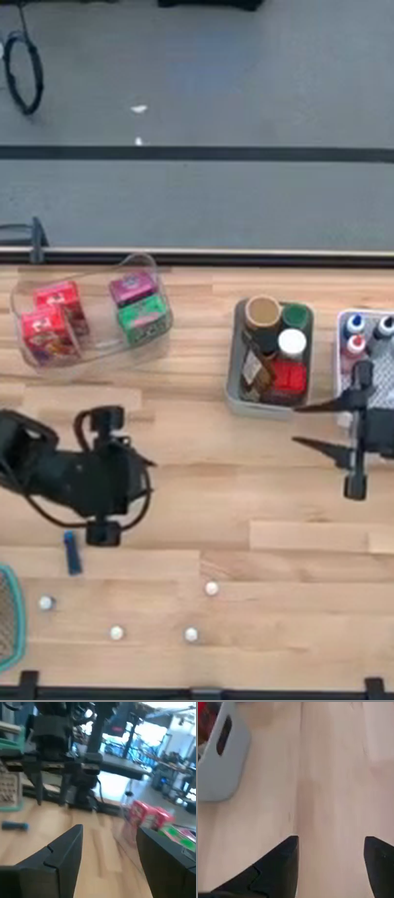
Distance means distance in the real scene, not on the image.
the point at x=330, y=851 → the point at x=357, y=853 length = 3 cm
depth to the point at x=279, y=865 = 8 cm
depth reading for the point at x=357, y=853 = 25 cm
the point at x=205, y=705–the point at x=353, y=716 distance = 20 cm
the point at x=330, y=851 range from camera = 26 cm
